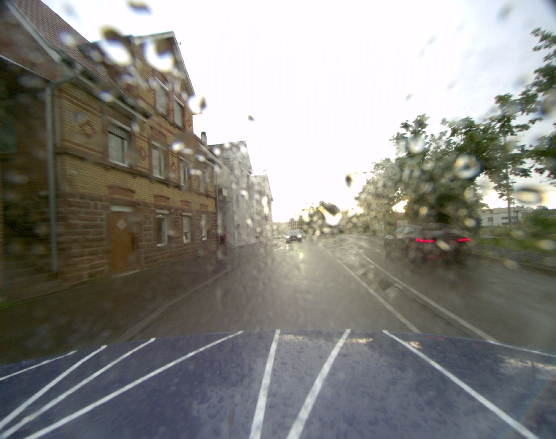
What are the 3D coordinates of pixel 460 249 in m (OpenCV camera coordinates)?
(5.37, 0.89, 6.09)

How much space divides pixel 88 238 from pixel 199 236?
6075 millimetres

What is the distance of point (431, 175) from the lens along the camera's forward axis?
1207cm

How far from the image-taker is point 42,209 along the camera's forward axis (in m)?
5.30

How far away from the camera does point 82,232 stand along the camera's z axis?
5668 mm

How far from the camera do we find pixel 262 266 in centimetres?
902

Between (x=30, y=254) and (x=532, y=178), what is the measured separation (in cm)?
1828

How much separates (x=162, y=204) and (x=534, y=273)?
509 inches

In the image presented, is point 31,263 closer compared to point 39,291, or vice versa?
point 39,291

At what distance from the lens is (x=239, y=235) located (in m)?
19.3

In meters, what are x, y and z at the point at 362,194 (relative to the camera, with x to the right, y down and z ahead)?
(11.36, -3.28, 28.16)

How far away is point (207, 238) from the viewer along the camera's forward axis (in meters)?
13.0

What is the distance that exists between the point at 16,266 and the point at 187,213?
5965 mm

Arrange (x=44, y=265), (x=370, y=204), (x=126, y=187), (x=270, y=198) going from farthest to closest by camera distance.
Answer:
1. (x=270, y=198)
2. (x=370, y=204)
3. (x=126, y=187)
4. (x=44, y=265)

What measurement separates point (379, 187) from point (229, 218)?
62.5ft

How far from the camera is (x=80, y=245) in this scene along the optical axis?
5612 millimetres

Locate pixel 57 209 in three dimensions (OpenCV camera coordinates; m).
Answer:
(-5.54, -0.24, 5.24)

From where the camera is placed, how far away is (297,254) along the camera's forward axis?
11934mm

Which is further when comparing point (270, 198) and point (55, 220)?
point (270, 198)

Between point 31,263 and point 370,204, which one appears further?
point 370,204

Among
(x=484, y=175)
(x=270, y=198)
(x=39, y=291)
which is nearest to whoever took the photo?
(x=39, y=291)

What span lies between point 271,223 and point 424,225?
24.7 metres

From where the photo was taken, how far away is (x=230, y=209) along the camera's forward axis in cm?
1723
